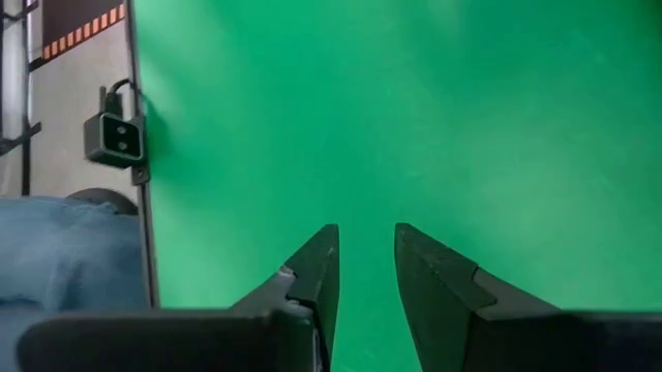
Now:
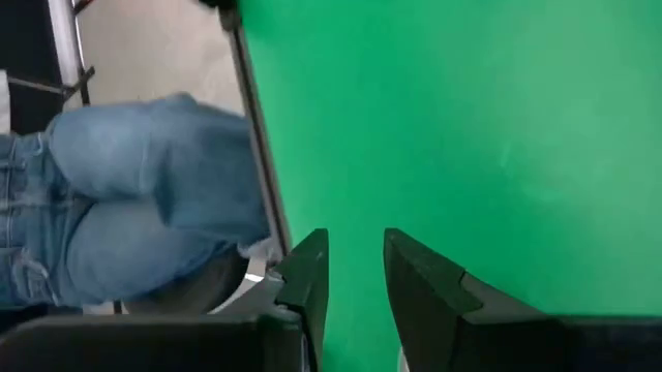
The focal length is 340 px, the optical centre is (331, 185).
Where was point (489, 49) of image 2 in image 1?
hidden
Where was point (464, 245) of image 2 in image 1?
out of view
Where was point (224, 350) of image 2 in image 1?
on the gripper
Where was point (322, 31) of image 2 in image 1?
[204, 198]
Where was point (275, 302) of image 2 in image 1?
on the gripper
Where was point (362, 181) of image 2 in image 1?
hidden
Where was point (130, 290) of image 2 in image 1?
out of view
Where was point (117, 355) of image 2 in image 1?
on the gripper
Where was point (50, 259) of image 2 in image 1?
out of view
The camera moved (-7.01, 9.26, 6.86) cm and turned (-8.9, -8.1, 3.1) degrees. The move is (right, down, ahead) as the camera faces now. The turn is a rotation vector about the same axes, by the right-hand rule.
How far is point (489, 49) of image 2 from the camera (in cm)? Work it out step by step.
Match in image 1: hidden, so can't triangulate
Depth by eye ≈ 22.0 cm
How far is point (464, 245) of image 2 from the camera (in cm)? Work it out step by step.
Match in image 1: out of view, so can't triangulate
Depth by eye ≈ 22.7 cm
